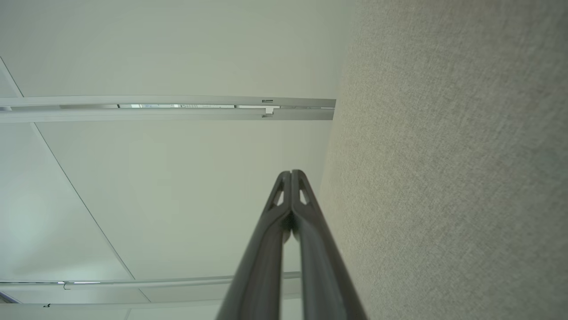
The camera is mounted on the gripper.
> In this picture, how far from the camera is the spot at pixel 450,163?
Approximately 14.8 cm
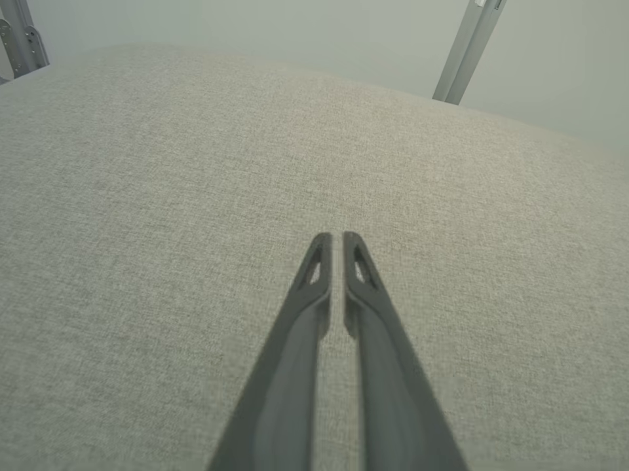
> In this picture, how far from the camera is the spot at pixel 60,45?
Approximately 78.9 cm
